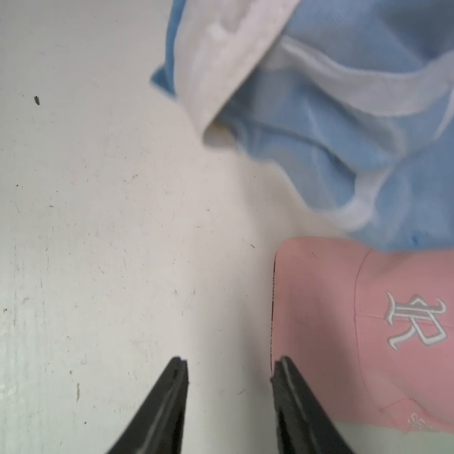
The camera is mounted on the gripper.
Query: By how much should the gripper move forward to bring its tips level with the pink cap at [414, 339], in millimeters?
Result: Approx. 79 mm.
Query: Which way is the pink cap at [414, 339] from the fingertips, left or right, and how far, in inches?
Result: Around 6 in to the right.
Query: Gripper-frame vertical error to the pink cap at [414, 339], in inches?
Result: Go 3 in down.
